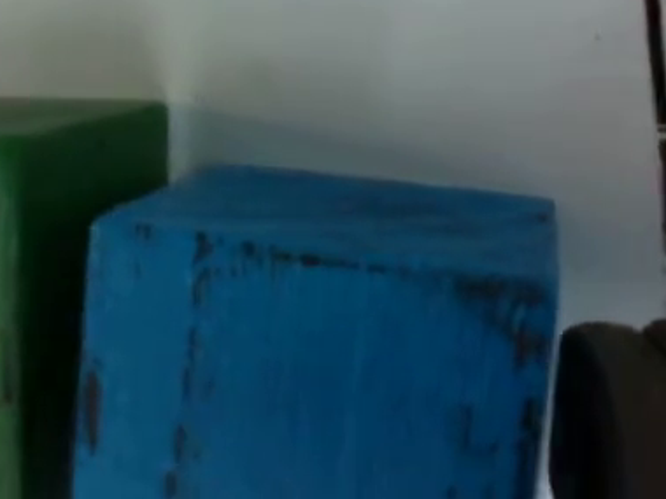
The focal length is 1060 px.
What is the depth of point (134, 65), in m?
0.17
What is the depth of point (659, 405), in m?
0.10
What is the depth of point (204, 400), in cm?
10.9
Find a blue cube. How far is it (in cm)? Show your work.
Position in the image: (309, 337)
Endpoints: (85, 335), (552, 335)
Apparent size = 552 - 85 = 467 px
Real size ~ 4.7 cm
Distance from the camera = focal length * real size / apparent size = 1060 * 4.7 / 467 = 10.7 cm
